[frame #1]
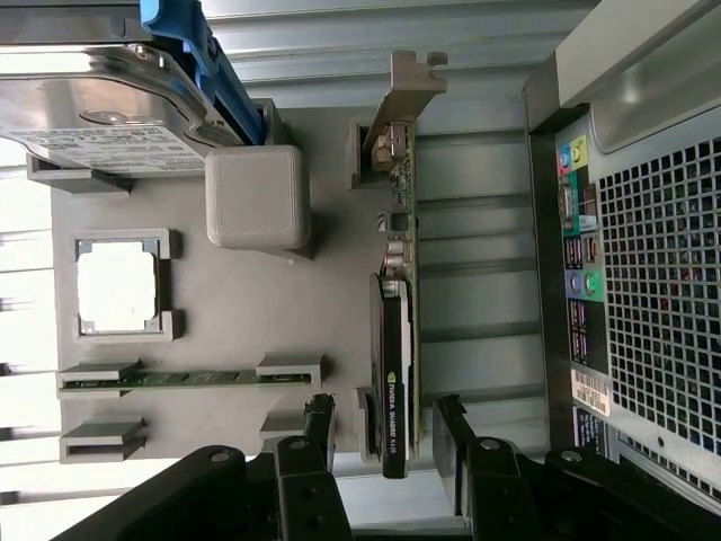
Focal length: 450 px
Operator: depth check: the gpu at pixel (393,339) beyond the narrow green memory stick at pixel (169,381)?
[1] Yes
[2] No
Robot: 2
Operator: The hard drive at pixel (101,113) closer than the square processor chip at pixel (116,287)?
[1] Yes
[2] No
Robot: 1
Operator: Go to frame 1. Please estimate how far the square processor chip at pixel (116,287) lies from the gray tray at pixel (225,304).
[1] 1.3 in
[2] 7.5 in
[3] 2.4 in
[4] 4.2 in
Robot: 3
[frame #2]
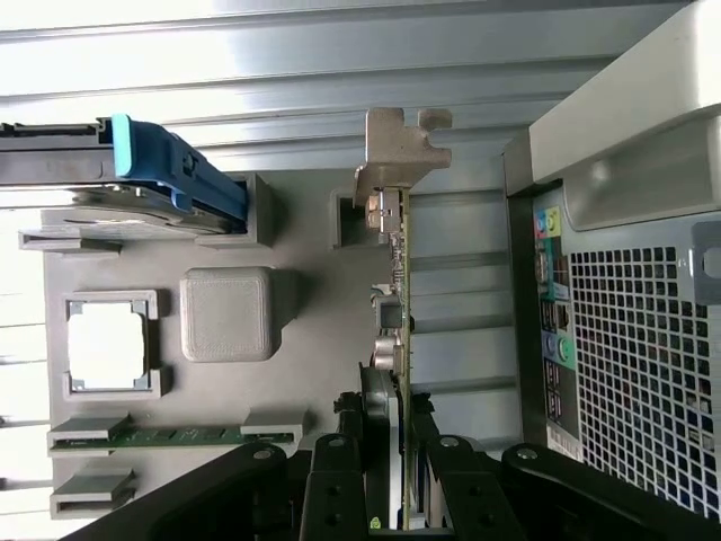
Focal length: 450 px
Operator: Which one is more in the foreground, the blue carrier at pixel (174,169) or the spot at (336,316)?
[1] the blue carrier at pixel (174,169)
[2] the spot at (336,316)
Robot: 1
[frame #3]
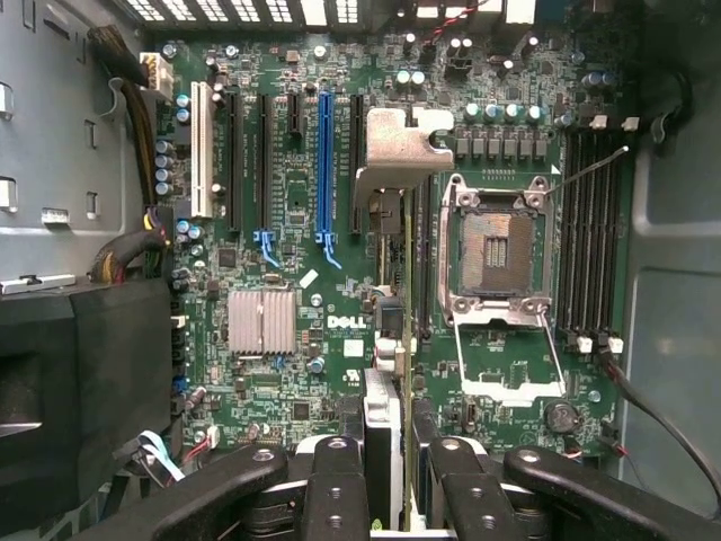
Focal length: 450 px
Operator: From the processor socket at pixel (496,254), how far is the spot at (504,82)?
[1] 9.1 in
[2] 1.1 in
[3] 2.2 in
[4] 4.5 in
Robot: 4
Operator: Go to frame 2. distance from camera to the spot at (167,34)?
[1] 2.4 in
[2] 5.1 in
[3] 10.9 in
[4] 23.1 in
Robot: 3
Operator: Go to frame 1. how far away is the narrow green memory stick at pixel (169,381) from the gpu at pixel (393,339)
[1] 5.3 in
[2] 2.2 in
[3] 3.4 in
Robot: 1
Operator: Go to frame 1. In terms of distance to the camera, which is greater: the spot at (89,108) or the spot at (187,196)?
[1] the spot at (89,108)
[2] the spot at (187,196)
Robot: 2
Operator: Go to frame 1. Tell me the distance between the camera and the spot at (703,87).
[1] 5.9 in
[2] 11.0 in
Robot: 1
